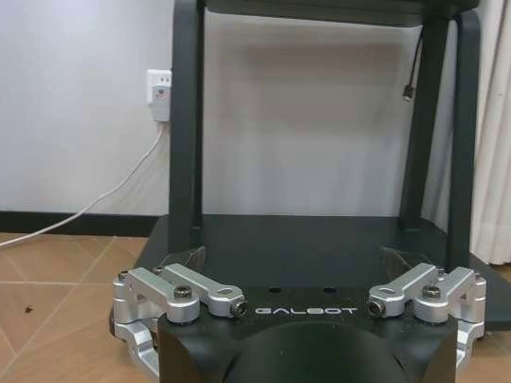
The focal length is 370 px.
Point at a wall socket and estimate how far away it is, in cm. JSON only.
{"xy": [158, 79], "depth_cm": 89.0}
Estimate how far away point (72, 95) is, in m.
0.896
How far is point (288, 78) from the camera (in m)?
0.911
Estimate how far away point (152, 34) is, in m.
0.871
